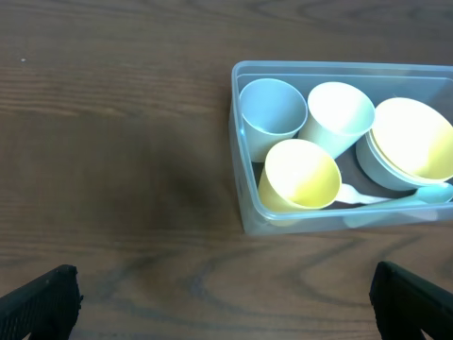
Is the yellow bowl at pixel (x=417, y=140) inside 20 centimeters of the manipulator's finger tips?
Nope
